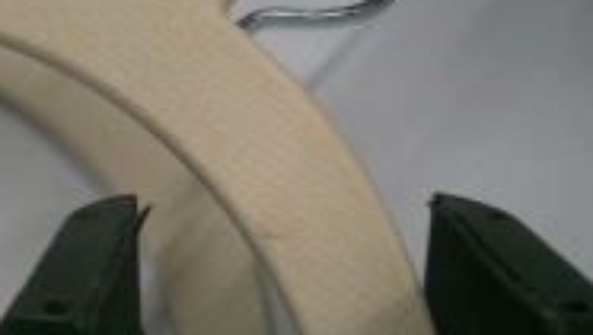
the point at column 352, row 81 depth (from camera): 0.150 meters.
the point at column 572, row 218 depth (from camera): 0.143 meters.
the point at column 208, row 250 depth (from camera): 0.118 meters.
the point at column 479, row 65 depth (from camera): 0.158 meters.
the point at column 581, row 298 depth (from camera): 0.069 meters.
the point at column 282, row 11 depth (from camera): 0.153 meters.
